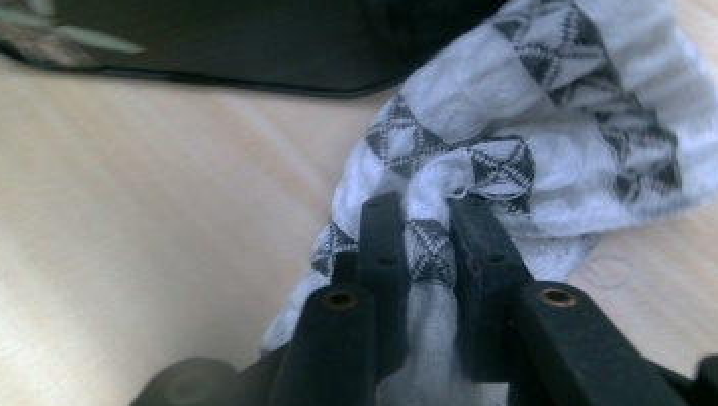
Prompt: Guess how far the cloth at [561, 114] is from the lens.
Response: 9.4cm

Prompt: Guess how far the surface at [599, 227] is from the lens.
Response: 9.6cm

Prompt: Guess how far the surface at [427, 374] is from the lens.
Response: 8.3cm

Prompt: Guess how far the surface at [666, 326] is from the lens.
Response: 11.1cm

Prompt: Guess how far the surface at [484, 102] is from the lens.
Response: 9.3cm

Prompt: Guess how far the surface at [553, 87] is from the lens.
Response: 9.0cm

